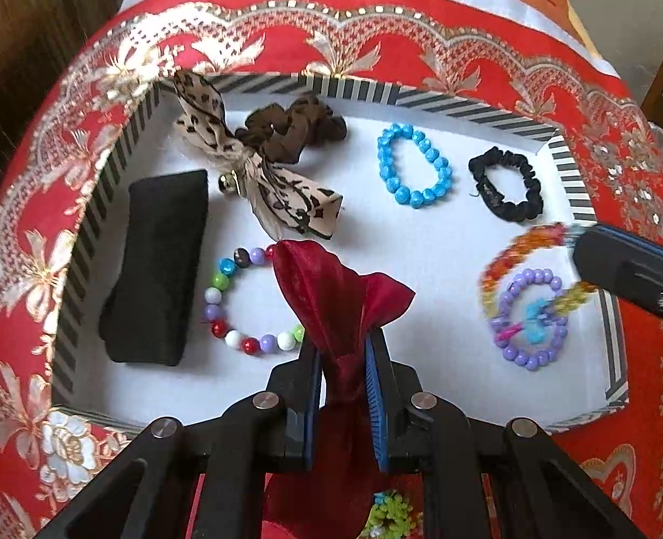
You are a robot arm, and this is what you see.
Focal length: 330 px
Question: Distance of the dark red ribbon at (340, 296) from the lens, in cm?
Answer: 11.3

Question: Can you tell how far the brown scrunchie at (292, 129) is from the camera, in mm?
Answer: 190

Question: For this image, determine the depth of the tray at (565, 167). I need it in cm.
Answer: 21.1

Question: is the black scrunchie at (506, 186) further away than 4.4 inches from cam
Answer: yes

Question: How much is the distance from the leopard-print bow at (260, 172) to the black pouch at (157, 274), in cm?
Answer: 8.2

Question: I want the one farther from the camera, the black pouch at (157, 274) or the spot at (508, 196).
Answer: spot at (508, 196)

